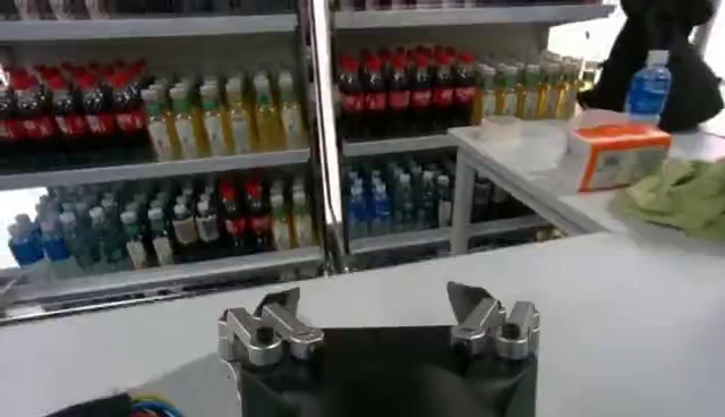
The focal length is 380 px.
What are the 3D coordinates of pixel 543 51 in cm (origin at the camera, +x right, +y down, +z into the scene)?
(68.8, -63.9, 145.2)

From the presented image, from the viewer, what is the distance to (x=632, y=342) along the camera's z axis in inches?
13.11

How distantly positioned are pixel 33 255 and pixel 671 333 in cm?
143.8

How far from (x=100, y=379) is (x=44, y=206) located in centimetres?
116.9

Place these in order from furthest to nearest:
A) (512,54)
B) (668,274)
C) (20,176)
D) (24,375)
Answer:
1. (512,54)
2. (20,176)
3. (668,274)
4. (24,375)

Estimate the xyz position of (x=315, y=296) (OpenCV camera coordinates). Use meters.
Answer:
(-0.055, 0.086, 0.401)

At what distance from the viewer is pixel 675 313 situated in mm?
365

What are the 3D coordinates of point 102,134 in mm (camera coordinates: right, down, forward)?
(-703, -216, 987)

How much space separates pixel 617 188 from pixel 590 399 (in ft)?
1.54

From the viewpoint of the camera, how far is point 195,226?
1134 millimetres

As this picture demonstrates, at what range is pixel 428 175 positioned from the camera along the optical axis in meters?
1.23

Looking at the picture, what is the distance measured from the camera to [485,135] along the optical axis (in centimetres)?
91.7

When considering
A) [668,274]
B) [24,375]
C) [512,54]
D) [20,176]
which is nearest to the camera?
[24,375]

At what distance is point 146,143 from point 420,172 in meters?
0.83

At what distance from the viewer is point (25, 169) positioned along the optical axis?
3.208 feet

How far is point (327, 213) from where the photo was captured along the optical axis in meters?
1.09

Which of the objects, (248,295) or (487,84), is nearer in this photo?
(248,295)

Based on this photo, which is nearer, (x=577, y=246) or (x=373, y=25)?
(x=577, y=246)

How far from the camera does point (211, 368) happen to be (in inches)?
12.53

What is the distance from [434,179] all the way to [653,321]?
0.92m

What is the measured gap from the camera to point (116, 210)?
1119 mm

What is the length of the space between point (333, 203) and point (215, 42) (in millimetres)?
697

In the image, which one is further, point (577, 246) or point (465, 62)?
point (465, 62)
